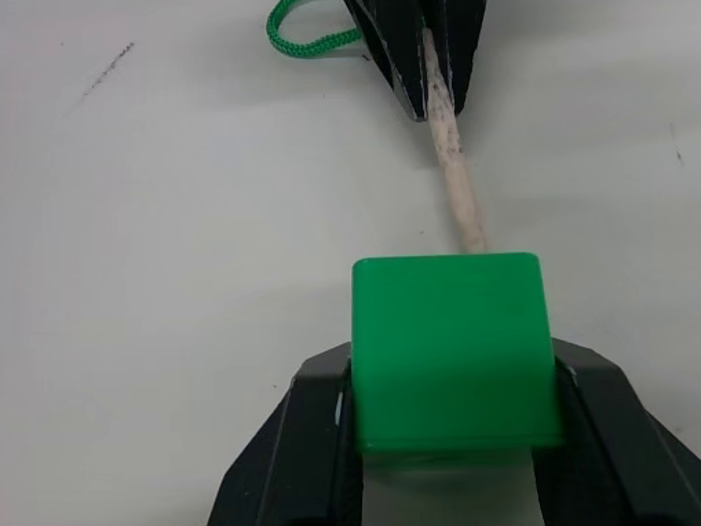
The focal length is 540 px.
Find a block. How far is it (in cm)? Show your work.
Position in the image: (455, 351)
Endpoints: (351, 361), (551, 346)
Apparent size = √((551 − 351)² + (361 − 346)²) = 201 px
Actual size ≈ 2.8 cm
Depth = focal length × actual size / apparent size = 540 × 2.8 / 201 = 7.5 cm
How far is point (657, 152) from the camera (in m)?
0.118
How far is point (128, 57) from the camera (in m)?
0.134
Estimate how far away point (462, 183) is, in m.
0.104
